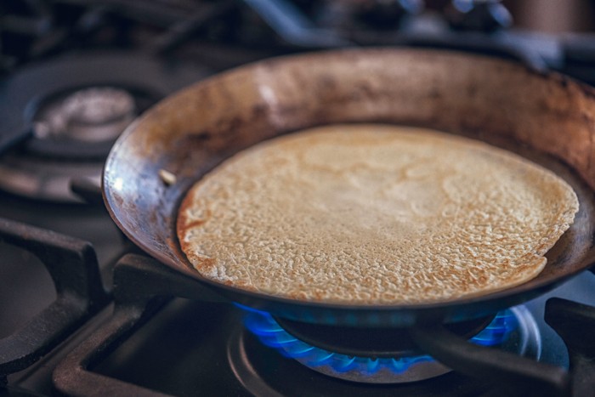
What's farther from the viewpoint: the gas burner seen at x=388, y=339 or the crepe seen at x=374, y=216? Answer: the crepe
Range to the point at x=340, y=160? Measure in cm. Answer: approximately 58.4 cm
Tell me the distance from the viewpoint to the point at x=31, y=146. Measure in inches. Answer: approximately 23.4 in
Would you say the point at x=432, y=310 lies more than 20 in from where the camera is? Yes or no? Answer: no
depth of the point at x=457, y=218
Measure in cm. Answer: approximately 50.8 cm
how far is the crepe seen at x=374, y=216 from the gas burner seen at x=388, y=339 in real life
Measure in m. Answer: approximately 0.098 m
